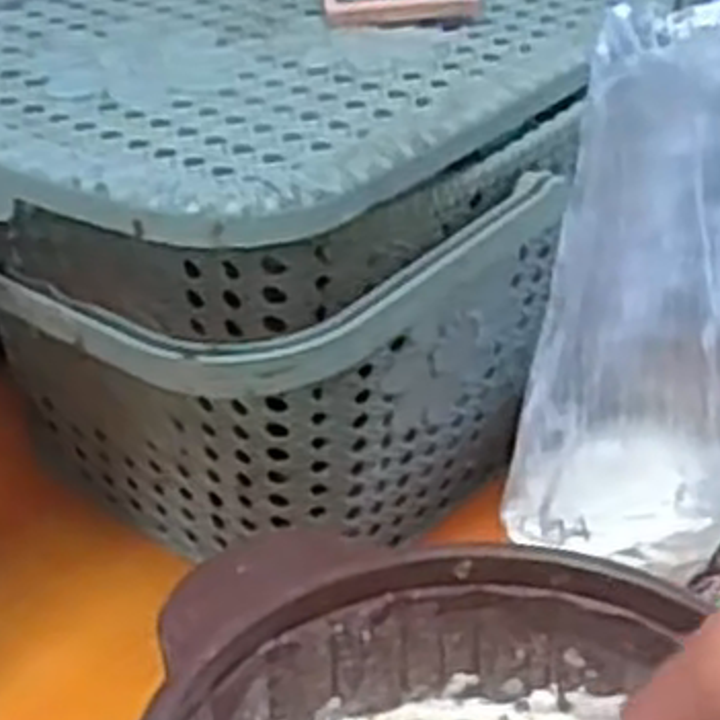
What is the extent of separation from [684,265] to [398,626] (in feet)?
0.51

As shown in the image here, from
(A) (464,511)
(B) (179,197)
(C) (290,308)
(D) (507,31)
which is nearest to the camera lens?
(B) (179,197)

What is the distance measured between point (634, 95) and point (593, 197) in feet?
0.12

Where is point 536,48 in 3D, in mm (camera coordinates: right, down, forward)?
(65, -113, 533)

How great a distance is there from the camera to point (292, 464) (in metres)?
0.52

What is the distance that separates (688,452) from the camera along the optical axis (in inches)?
19.62

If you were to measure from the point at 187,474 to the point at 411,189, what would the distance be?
15.8 centimetres

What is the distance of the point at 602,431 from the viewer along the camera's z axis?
1.635 feet

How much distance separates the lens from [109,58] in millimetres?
521

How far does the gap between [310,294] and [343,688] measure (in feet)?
0.43

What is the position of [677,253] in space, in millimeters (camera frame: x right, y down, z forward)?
(106, -36, 478)

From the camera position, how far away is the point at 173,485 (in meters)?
0.56

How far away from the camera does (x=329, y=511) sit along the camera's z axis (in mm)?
535

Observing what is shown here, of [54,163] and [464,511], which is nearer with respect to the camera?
[54,163]

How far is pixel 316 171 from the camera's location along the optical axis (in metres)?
0.43

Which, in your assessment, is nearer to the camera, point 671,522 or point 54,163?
point 54,163

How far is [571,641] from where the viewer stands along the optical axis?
1.544 ft

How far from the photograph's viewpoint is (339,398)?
19.69 inches

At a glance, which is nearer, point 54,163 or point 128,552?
point 54,163

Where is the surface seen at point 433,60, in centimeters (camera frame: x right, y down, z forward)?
(2.7, -10.5, 51.9)

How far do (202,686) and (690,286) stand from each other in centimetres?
20.9

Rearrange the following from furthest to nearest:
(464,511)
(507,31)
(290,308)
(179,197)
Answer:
(464,511)
(507,31)
(290,308)
(179,197)

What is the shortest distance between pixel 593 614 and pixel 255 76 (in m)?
0.22
